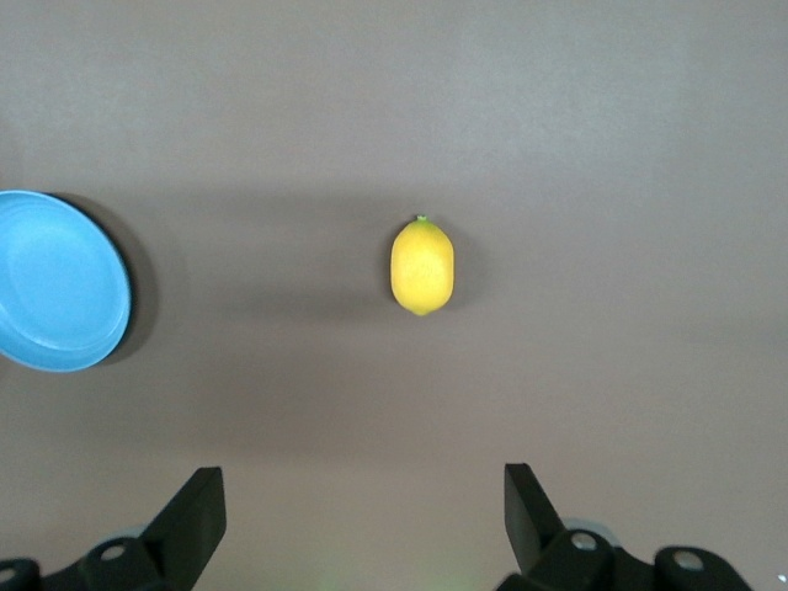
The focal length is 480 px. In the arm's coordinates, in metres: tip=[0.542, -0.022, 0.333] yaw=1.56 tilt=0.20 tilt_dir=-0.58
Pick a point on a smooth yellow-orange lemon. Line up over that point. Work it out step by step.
Smooth yellow-orange lemon: pixel (422, 251)
Where the gripper would land: (414, 278)
Error right in the image ≈ 0.007 m
Error up in the image ≈ 0.024 m
Image right, in the arm's axes = (cos(yaw), sin(yaw)) = (cos(1.56), sin(1.56)) = (0.011, 1.000)
Image up, in the arm's axes = (-sin(yaw), cos(yaw)) = (-1.000, 0.011)
Move = error right * image right + error up * image up = 0.007 * (0.011, 1.000) + 0.024 * (-1.000, 0.011) = (-0.024, 0.007) m
Target = tip + move = (0.542, -0.022) + (-0.024, 0.007) = (0.518, -0.015) m
Length of the move = sqrt((-0.024)^2 + 0.007^2) = 0.025 m
Lined up already (within 0.02 m)? 0.025 >= 0.02, so no
